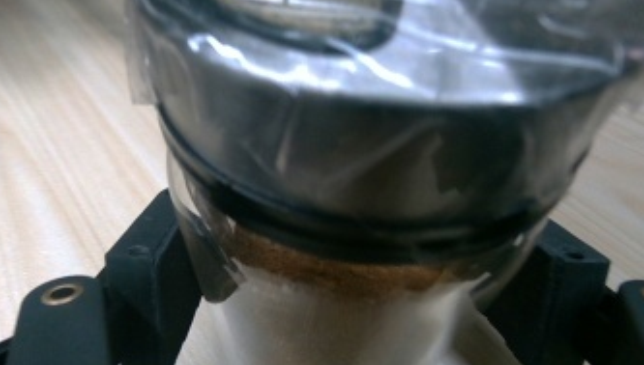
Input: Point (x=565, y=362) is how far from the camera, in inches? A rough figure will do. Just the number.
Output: 3
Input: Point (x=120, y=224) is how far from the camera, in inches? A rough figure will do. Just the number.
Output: 7
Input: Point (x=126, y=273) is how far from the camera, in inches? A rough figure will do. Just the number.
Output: 3
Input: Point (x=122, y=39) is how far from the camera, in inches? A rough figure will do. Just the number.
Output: 11
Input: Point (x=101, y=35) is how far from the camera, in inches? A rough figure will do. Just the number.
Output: 12
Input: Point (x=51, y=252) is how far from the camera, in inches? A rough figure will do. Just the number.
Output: 7
